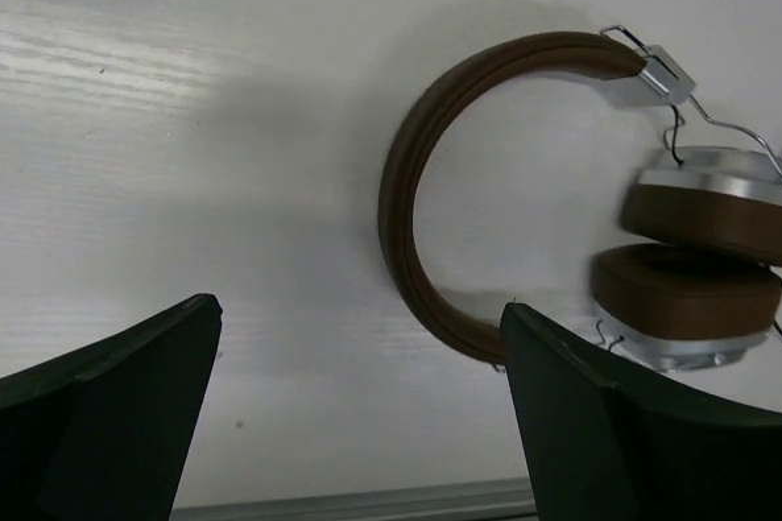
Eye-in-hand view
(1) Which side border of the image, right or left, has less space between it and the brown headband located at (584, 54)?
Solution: Right
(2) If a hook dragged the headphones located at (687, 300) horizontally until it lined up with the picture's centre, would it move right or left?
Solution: Left
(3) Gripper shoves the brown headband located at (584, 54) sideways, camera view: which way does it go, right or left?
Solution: Right
